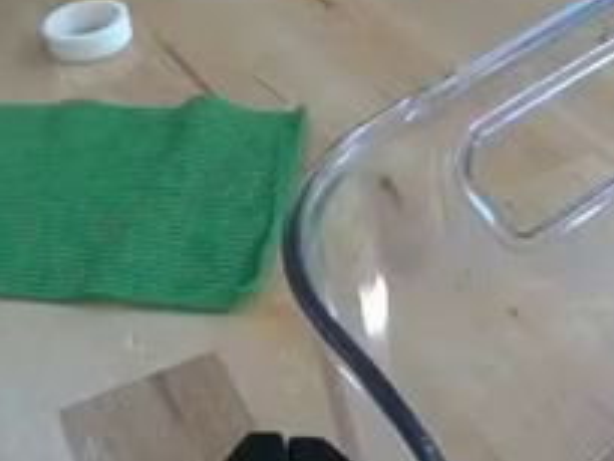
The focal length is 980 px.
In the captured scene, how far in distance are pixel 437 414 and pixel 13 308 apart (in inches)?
4.90

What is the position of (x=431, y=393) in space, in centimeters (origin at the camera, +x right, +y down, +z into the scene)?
(3.0, 3.9, 23.7)

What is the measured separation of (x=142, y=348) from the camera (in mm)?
256

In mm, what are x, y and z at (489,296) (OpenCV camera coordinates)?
(47, 18, 262)

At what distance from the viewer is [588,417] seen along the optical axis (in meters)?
0.228

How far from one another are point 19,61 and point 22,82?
1.8 centimetres

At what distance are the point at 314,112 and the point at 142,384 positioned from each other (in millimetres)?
131

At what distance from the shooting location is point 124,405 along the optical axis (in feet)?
0.790

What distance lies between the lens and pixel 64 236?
0.295 meters

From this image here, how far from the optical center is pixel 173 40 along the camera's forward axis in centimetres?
39.1

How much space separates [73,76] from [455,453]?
0.227 m

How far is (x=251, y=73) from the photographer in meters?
0.364

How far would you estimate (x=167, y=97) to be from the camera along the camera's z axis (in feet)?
1.168

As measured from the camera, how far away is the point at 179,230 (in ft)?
0.958

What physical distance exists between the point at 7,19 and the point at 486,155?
0.743ft

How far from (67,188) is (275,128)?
0.072 m

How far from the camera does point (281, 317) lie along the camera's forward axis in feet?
0.856

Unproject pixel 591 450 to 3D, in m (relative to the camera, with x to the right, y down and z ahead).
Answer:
(0.063, 0.049, 0.221)
